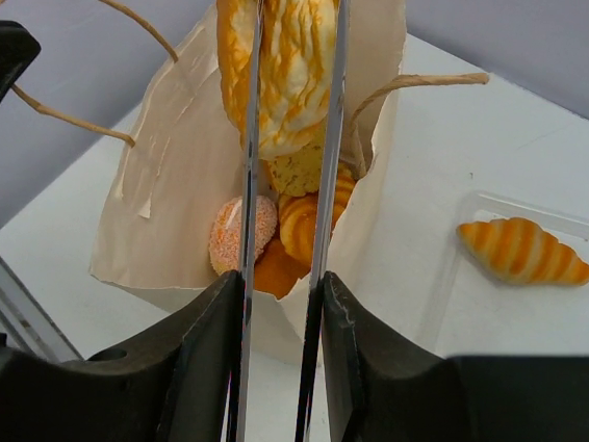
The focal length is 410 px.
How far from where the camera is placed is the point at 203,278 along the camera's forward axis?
1.409 feet

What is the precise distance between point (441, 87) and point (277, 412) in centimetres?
52.3

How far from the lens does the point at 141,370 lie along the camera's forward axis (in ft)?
0.198

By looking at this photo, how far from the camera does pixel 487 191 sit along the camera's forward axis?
0.550 metres

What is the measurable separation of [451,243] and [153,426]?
518 mm

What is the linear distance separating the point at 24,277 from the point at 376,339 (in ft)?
2.178

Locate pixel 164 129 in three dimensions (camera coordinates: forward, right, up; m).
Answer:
(0.313, -0.098, 0.070)

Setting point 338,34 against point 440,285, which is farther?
point 440,285

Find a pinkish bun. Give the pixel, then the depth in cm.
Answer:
(226, 236), 42.4 cm

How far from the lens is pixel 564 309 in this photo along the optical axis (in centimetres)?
47.4

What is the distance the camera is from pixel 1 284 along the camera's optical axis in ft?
1.994

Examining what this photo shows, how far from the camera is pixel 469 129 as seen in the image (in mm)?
595

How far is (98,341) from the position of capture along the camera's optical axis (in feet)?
1.771

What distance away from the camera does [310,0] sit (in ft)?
0.561

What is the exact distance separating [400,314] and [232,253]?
0.226 m

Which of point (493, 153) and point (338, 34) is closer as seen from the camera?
point (338, 34)

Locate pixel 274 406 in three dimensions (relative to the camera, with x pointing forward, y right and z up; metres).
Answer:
(0.476, -0.024, -0.221)

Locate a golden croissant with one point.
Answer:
(312,221)

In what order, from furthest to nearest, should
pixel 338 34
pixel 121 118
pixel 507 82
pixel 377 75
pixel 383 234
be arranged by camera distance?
pixel 121 118 → pixel 507 82 → pixel 383 234 → pixel 377 75 → pixel 338 34
